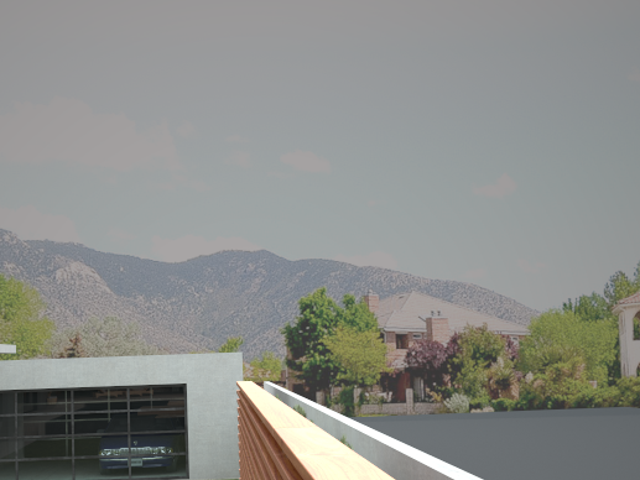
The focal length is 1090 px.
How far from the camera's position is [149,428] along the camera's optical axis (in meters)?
24.3

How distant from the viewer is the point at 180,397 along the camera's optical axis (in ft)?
80.2

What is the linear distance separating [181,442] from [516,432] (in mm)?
20200

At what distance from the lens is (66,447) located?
2409 cm

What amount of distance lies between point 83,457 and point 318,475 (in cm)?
2294

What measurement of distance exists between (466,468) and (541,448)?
593 centimetres

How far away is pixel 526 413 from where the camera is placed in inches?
2077

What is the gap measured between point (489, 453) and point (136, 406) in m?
13.3

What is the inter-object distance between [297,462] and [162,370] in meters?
22.2

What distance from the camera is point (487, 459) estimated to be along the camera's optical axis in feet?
104

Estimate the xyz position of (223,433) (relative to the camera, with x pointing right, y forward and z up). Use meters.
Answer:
(-2.16, 24.30, -4.33)

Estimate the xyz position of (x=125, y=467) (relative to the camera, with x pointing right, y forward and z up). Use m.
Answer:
(-4.34, 24.17, -5.08)

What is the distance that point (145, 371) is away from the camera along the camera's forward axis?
24290mm

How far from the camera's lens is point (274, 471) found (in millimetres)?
3897

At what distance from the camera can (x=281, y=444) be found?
125 inches

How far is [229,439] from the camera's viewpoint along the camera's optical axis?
24307 mm

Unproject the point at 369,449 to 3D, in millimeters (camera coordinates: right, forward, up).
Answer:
(518, 11683, -2236)
